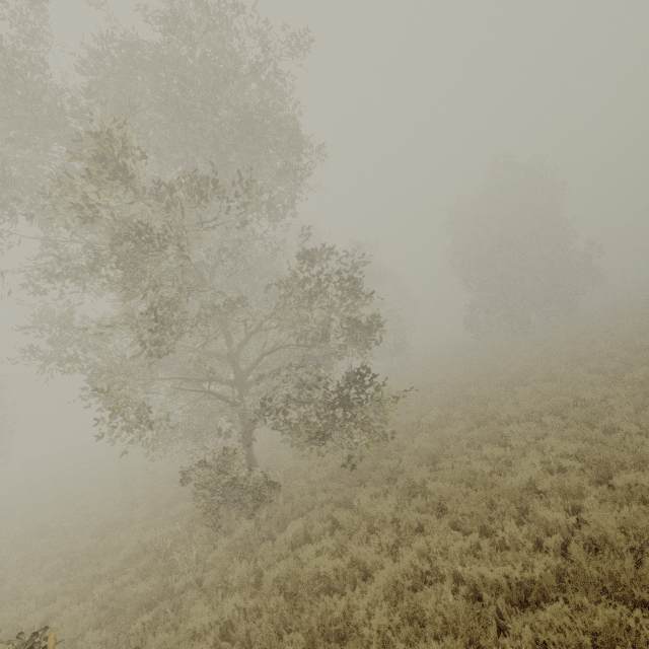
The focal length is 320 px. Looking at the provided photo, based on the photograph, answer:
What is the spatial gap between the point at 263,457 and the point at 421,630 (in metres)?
12.1

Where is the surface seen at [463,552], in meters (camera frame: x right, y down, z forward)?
(2.68, 4.37, 6.23)

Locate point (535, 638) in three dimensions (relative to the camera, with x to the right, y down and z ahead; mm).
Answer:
(2871, 4262, 4406)

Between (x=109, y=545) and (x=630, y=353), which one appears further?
(x=630, y=353)

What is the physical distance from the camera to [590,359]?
1656 centimetres

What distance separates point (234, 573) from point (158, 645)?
1.80 metres

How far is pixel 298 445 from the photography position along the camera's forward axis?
35.1 feet

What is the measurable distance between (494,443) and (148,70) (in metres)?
14.8

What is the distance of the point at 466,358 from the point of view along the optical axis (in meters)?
27.8

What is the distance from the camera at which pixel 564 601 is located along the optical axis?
489 centimetres

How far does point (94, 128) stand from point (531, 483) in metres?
17.5

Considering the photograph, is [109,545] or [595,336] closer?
[109,545]

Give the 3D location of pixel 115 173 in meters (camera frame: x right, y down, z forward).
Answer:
(-4.21, -3.03, 6.53)

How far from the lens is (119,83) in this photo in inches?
404

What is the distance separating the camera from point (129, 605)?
6898 mm

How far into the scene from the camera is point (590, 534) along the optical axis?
5.67 metres

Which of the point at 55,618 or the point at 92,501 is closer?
the point at 55,618

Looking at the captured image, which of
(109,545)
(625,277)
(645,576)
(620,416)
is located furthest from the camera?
(625,277)

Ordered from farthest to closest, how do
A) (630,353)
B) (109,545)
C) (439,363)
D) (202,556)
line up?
1. (439,363)
2. (630,353)
3. (109,545)
4. (202,556)

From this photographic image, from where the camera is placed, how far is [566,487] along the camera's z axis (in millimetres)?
6844

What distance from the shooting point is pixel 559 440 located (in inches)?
347
